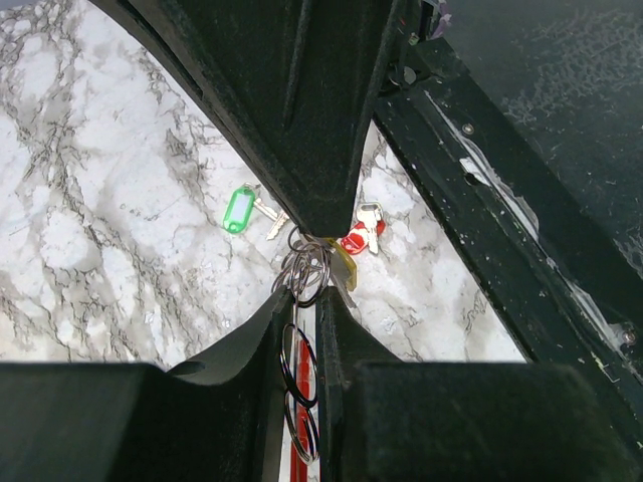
The spot at pixel 163,305 to the spot at pixel 248,157, how far? In cm, please. Round it. Say it as you would aloud. Answer: twenty-eight centimetres
I want to know how far the spot at pixel 233,256 is from the camera. In cm, please. Round it. Say it as you would aloud. Answer: thirty-six centimetres
what is distance of the spot at pixel 163,305 to the camera
In cm, please. Round it. Say it as you would aloud. Answer: thirty-four centimetres
Guess how far the spot at pixel 430,309 is from the lens. In cm, please. Round it. Say it as you would aloud. Answer: thirty-four centimetres
How far would I have to move to get from the spot at pixel 233,256 to the spot at pixel 203,238 in a straight line? In cm, please. Round it. Say it as you would aloud. Answer: four centimetres
What's nearer the camera in this picture, the spot at pixel 317,75 or the spot at pixel 203,238? Answer: the spot at pixel 317,75
